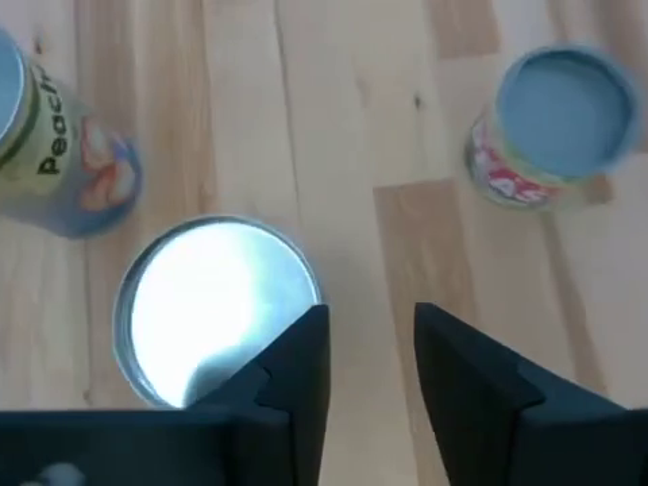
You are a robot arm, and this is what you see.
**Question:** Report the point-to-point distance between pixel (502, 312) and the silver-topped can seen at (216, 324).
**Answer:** 160 mm

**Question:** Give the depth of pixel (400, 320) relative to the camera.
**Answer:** 234 mm

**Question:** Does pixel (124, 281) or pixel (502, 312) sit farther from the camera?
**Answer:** pixel (502, 312)

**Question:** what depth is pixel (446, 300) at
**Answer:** 235 mm

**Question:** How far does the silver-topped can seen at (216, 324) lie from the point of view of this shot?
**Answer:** 141 mm

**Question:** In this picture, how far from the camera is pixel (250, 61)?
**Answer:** 265 mm

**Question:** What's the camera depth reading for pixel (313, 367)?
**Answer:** 75 mm

